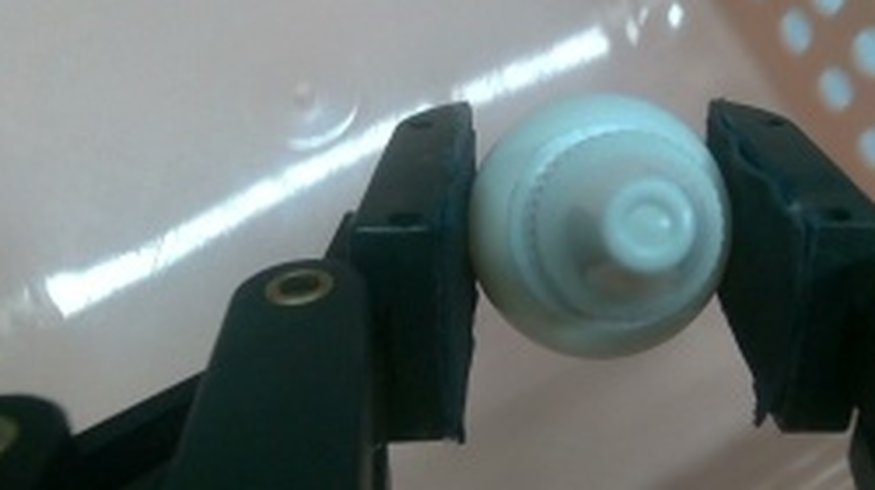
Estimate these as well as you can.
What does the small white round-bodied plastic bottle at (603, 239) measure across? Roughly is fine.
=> About 3 cm
